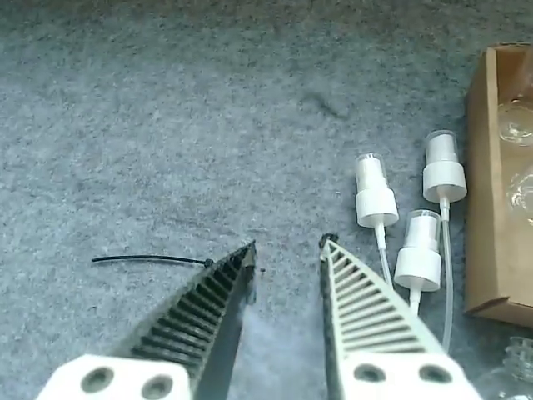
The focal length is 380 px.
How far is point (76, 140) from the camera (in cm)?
28.2
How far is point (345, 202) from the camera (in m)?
0.23
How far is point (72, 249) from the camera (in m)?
0.24
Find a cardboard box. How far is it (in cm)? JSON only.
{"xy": [498, 289], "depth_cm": 16.5}
